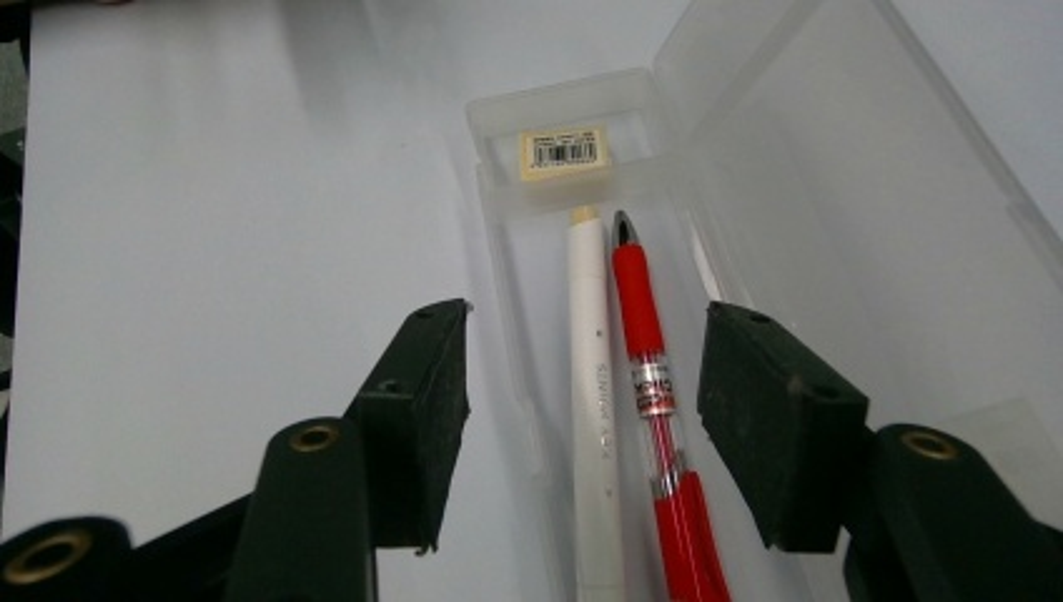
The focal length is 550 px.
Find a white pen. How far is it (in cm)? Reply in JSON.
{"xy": [590, 364], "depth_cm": 17.0}
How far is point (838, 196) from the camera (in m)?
0.147
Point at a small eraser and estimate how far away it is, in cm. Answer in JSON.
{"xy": [565, 151], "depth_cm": 19.8}
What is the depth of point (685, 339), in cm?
18.1
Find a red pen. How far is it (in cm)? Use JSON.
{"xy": [653, 377], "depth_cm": 16.4}
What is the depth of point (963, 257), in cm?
12.1
